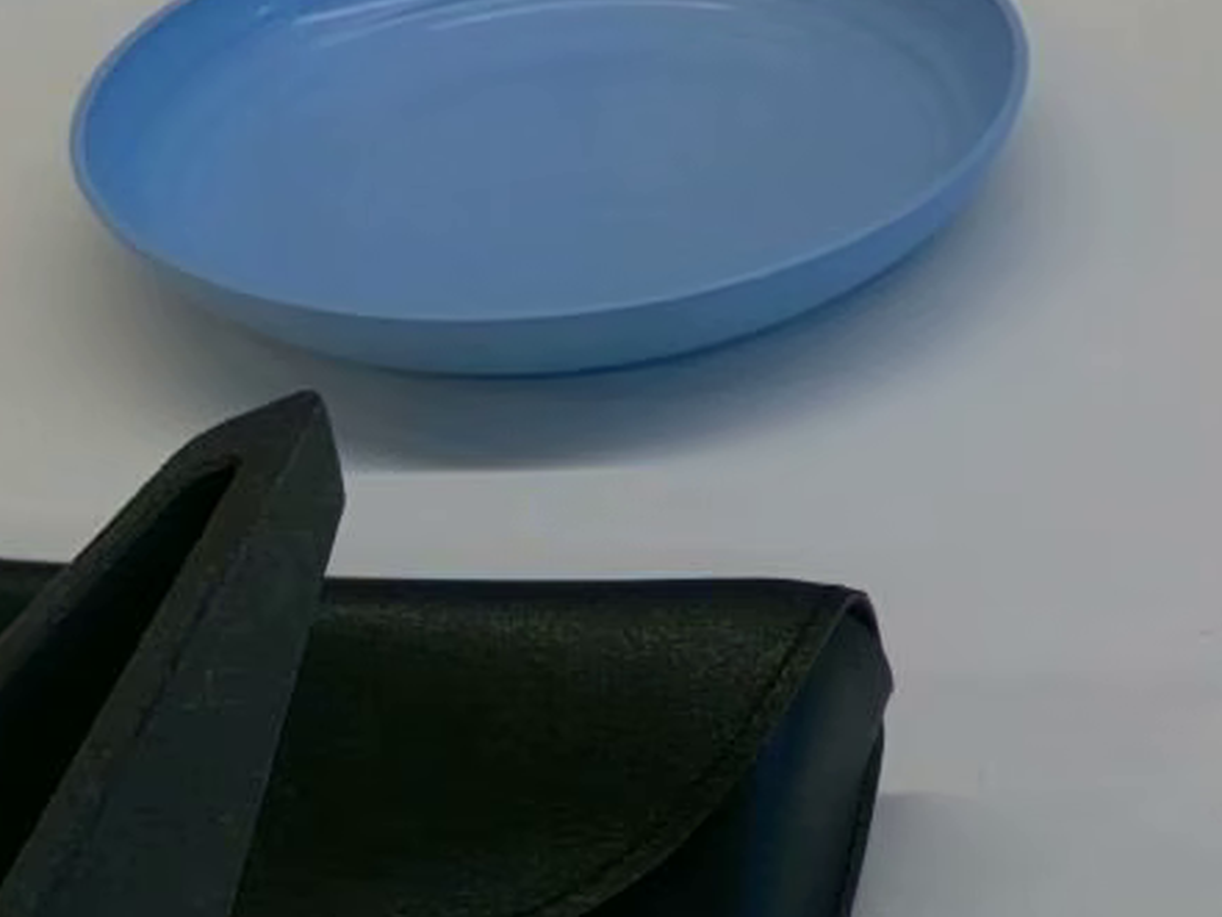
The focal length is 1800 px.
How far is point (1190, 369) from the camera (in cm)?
32.5
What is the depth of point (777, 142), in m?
0.39
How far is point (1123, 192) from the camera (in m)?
0.38
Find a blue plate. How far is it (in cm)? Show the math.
Position in the image: (530, 131)
Opposite edges: (81, 178), (1024, 84)
Size in pixels = √((1024 - 81)² + (178 - 84)²) = 948 px
Actual size ≈ 19.4 cm
Distance from the camera = focal length · actual size / size in pixels = 1800 · 19.4 / 948 = 36.8 cm
